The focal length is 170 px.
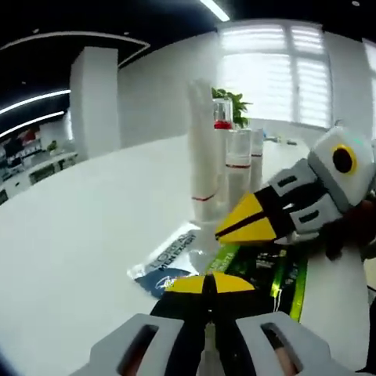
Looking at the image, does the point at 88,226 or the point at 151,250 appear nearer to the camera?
the point at 151,250

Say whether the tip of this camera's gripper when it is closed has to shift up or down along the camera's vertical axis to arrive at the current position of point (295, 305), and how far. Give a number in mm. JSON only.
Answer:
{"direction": "down", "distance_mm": 36}

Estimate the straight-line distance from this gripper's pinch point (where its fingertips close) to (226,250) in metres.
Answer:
0.037

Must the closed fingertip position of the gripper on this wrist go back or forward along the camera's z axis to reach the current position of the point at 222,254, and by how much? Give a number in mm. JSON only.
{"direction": "forward", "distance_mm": 25}

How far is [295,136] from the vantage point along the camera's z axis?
1845mm

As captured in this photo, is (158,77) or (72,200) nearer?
(72,200)

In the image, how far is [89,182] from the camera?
0.465 meters

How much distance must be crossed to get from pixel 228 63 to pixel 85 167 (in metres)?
2.414

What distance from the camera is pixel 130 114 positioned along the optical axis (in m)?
3.290

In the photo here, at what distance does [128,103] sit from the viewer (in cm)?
322.3

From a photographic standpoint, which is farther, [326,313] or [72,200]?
[72,200]

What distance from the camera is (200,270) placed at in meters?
0.145

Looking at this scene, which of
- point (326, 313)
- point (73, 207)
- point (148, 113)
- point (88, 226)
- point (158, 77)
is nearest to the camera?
point (326, 313)

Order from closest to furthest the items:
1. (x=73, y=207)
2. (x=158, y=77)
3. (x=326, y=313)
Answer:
(x=326, y=313) < (x=73, y=207) < (x=158, y=77)

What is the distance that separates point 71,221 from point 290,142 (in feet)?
3.973

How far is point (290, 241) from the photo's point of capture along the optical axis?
4.88 inches

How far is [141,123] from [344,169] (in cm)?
356.4

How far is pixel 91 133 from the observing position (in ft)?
7.280

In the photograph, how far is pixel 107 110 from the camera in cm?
232.9

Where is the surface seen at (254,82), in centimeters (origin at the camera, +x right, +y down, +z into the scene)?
(88.1, -153.2, 187.2)

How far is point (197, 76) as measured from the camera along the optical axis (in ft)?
7.427

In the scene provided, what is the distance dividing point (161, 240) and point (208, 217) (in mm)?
70

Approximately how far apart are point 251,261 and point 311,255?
8.3 centimetres

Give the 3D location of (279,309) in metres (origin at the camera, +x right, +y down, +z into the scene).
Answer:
(0.069, 0.095, 0.089)

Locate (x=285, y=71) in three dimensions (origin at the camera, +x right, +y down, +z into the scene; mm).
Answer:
(1260, -1654, 1561)

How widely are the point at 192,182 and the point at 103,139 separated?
2722 mm

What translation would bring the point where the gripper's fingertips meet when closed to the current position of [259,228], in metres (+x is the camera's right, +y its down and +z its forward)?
(0.048, -0.024, 0.008)
